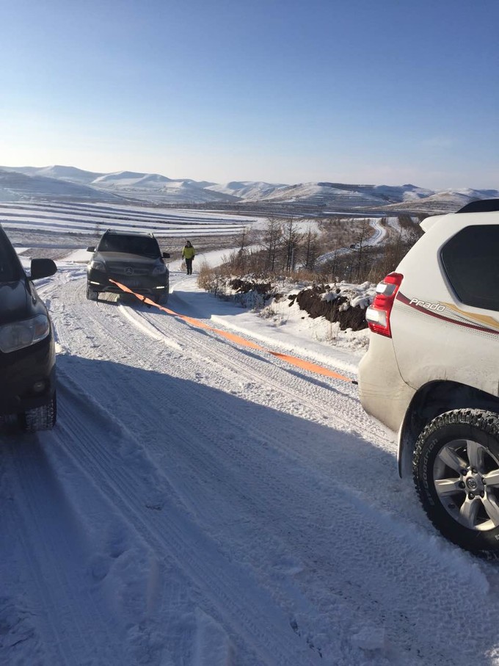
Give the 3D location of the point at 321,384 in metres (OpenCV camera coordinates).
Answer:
(0.90, 0.65, 5.85)

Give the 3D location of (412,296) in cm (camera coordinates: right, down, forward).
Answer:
(110, -25, 313)

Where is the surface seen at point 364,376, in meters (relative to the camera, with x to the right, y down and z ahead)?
(0.86, 0.32, 3.46)

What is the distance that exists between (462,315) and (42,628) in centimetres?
270

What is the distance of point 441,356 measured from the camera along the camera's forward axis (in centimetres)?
283

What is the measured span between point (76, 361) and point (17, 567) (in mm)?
4056

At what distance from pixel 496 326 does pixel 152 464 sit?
2.56 meters

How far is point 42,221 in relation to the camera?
73750mm

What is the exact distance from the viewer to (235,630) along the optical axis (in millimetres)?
2117

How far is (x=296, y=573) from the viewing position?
2498mm

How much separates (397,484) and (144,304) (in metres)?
9.19

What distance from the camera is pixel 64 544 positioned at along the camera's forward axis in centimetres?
260

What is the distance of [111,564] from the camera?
2.42 m

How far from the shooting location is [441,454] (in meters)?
2.77

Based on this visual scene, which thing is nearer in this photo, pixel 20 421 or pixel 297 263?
pixel 20 421

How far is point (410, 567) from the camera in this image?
8.57 ft

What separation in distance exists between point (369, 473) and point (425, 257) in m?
1.70

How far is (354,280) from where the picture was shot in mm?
13328

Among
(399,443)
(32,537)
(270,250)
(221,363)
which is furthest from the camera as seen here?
(270,250)

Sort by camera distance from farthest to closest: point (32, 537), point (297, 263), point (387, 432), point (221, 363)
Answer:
point (297, 263) → point (221, 363) → point (387, 432) → point (32, 537)

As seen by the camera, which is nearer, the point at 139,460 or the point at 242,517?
the point at 242,517

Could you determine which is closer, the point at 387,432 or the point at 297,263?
the point at 387,432

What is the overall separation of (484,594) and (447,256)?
198 cm
